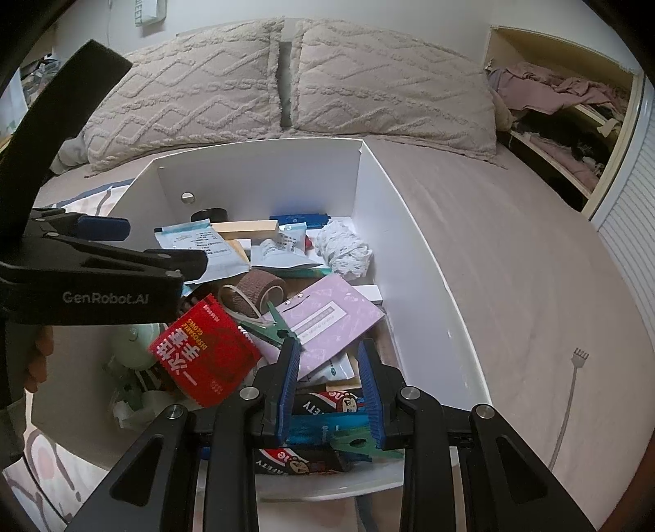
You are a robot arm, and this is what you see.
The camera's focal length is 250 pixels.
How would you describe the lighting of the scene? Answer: The scene is brightly and fairly evenly lit.
depth of pixel column 387, row 340 Answer: Maybe 207 mm.
Please tell me the depth of the spot at column 352, row 444 as seen from the camera. Answer: Its depth is about 126 mm.
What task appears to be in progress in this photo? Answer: The gripper appears to be reaching into a white bin of assorted small items, possibly to pick up or sort them.
how far away is the spot at column 324, row 403 from the camera in this shot Answer: The spot at column 324, row 403 sits about 152 mm away.
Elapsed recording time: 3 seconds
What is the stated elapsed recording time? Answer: 3 seconds
does pixel column 241, row 271 exceed 100 mm in distance from the camera Answer: yes
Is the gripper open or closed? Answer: The gripper is open, with a visible gap between its two jaws.
